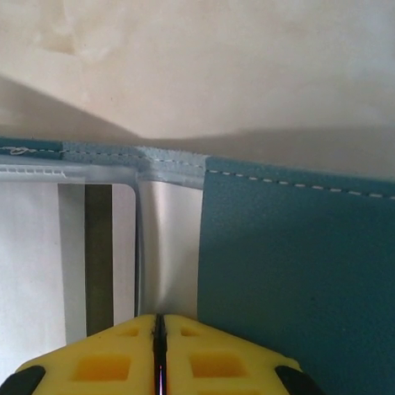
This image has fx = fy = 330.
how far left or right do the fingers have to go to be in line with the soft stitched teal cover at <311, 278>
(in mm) To be in line with the soft stitched teal cover at <311, 278>, the fingertips should slide 31 mm right.
